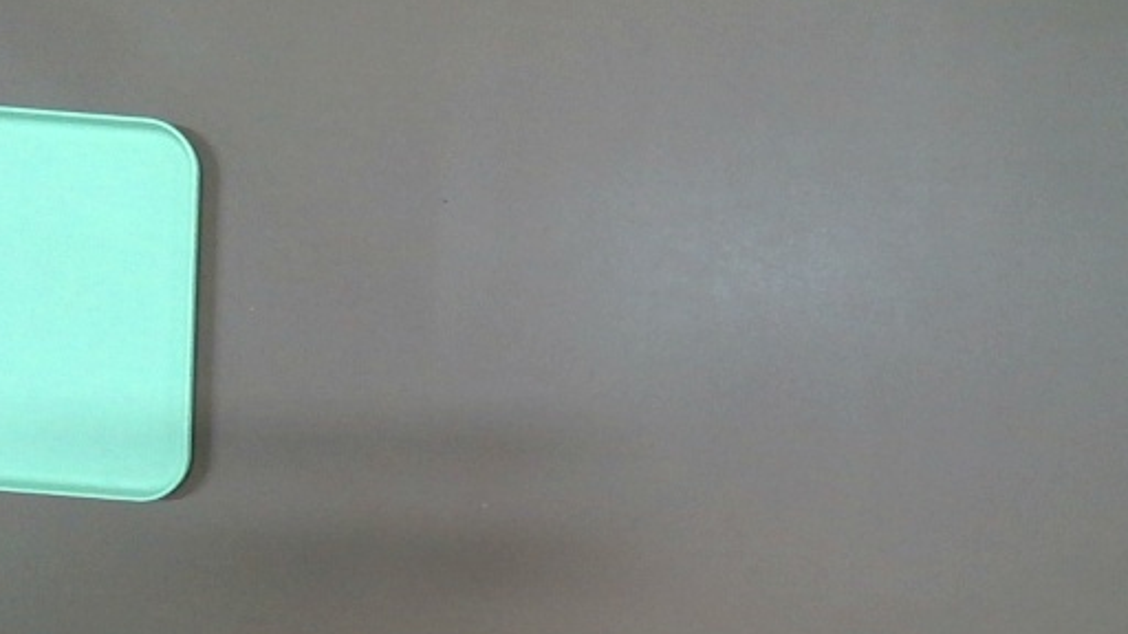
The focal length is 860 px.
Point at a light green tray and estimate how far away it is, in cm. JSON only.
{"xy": [42, 223], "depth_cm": 58.8}
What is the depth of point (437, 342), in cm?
60.1
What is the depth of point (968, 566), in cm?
61.5
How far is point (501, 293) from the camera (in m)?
0.597
